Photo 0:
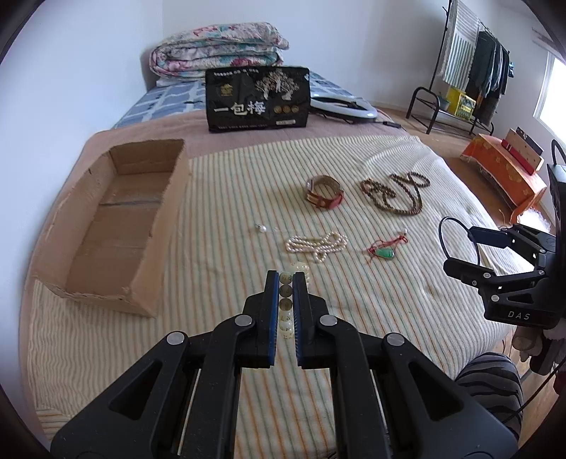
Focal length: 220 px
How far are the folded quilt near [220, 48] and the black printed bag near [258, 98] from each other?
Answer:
It comes to 79.6 cm.
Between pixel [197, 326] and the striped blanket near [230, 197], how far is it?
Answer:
18.6 cm or so.
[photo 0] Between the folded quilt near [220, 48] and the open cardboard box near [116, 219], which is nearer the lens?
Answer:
It's the open cardboard box.
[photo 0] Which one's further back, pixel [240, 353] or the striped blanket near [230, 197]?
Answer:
My answer is the striped blanket near [230, 197].
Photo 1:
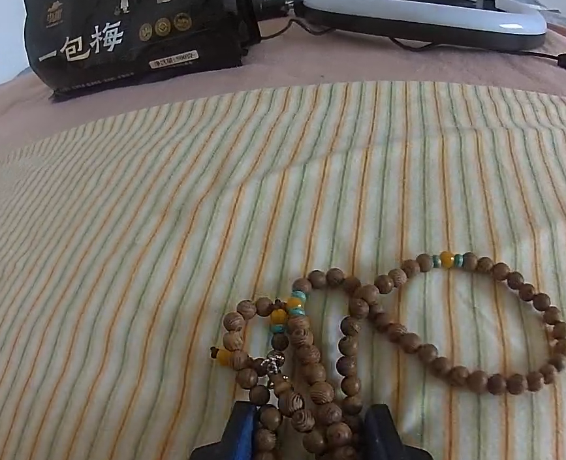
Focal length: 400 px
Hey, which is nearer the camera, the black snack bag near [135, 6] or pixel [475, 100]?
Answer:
Looks like pixel [475, 100].
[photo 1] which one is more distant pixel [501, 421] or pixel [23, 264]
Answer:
Pixel [23, 264] is more distant.
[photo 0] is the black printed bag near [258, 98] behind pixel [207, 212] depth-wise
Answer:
yes
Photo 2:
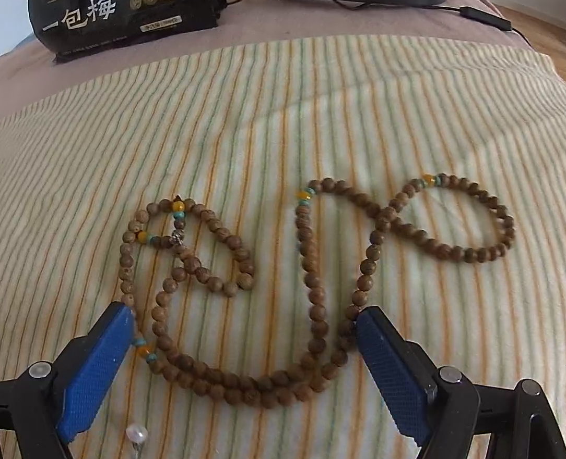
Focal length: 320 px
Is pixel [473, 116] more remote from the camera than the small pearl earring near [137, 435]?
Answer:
yes
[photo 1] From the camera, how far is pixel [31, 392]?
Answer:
Looks like 13.5 cm.
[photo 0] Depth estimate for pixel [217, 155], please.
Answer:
Its depth is about 37.9 cm.
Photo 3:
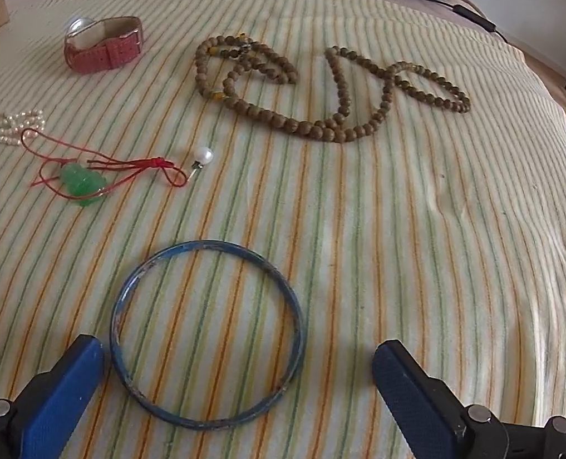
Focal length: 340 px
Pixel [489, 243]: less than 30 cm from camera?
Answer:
yes
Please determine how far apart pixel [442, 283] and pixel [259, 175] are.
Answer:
Close to 9.6 cm.
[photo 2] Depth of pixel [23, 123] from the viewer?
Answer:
About 23.2 cm from the camera.
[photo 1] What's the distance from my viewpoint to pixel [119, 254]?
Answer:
Roughly 17.7 cm.
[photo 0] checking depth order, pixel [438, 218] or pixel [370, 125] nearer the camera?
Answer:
Pixel [438, 218] is in front.
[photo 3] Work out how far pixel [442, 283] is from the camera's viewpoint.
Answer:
About 13.7 cm from the camera.
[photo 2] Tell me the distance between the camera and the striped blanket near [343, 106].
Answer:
Estimated at 18.3 cm.
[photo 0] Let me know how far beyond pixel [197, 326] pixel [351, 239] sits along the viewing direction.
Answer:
Just about 8.8 cm.
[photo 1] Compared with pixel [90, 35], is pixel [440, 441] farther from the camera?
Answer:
no
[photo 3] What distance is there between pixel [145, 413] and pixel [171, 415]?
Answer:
Straight line: 1.0 cm.
